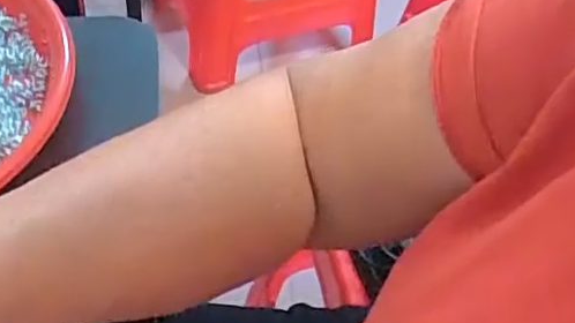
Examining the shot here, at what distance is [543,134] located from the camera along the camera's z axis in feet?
0.821

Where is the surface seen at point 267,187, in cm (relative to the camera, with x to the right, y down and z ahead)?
(-1.0, 1.1, 31.5)

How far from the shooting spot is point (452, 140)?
0.294 m

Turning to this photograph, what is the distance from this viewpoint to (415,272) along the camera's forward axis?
28.8 cm

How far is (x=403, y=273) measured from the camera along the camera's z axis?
0.301 metres

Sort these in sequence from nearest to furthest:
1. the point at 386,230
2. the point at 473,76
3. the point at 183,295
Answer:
the point at 473,76 → the point at 183,295 → the point at 386,230

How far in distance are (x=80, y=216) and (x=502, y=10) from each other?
0.173 m

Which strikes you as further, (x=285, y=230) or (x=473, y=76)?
(x=285, y=230)

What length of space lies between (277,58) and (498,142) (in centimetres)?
134.5

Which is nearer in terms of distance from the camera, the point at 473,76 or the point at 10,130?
the point at 473,76

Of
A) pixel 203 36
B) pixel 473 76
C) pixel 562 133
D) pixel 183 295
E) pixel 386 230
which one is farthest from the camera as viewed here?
pixel 203 36

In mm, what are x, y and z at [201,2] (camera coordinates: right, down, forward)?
(-181, -332, 1477)

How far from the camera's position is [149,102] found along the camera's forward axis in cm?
50.9

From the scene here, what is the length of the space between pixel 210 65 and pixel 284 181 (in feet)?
3.974

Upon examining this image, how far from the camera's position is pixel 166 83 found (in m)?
1.582

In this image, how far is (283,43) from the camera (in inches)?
60.86

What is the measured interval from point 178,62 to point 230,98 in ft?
4.125

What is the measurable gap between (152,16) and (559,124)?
135.9 cm

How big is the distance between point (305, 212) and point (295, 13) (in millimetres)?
1200

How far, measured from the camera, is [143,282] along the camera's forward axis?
0.291 metres

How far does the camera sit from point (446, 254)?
274mm

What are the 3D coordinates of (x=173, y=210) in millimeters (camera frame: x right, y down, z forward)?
(-47, 20, 290)
